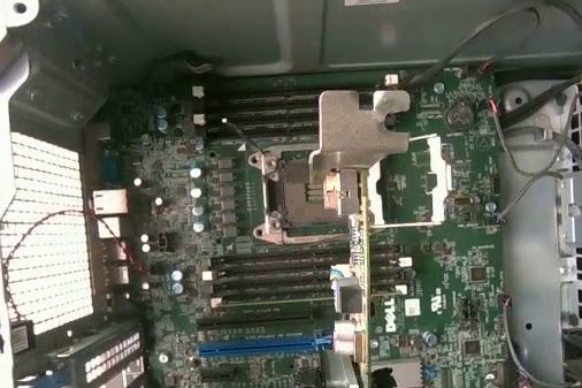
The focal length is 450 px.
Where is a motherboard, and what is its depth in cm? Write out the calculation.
Position in the image: (242, 243)
Opposite edges: (140, 263), (501, 246)
Apparent size = sqrt((501 - 140)^2 + (263 - 246)^2) = 361 px
True size: about 28.2 cm
Depth = focal length * true size / apparent size = 450 * 28.2 / 361 = 35.2 cm
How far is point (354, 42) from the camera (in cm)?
30.1
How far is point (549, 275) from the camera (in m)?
0.374
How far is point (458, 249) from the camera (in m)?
0.357
